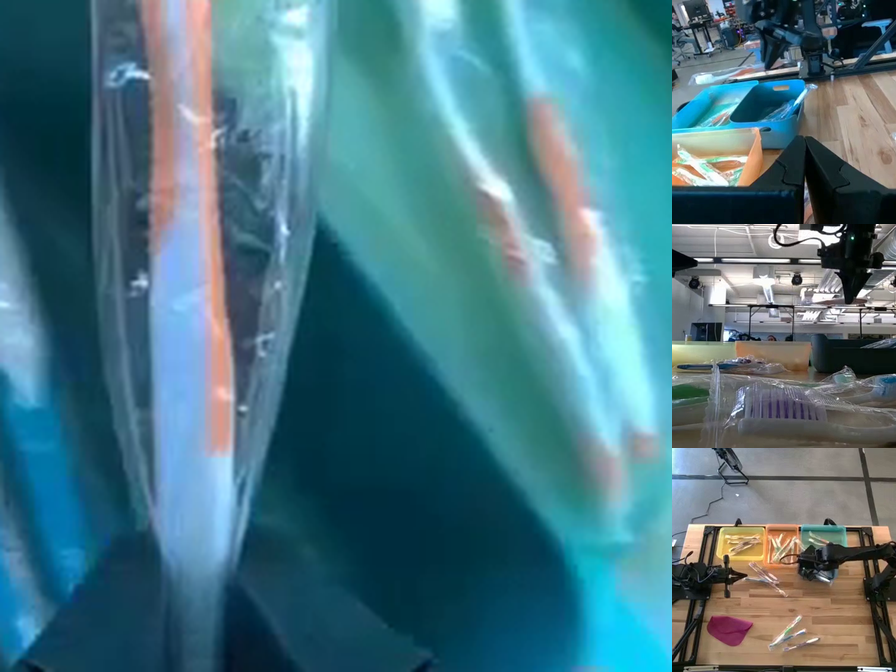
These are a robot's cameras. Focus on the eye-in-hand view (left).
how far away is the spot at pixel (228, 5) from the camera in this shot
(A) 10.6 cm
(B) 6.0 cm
A
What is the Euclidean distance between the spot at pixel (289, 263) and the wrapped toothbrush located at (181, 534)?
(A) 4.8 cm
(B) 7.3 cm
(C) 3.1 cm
C
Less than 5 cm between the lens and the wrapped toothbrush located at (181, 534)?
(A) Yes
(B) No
B
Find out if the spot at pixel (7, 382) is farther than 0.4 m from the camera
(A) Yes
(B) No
B
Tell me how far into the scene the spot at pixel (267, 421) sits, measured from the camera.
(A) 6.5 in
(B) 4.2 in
B
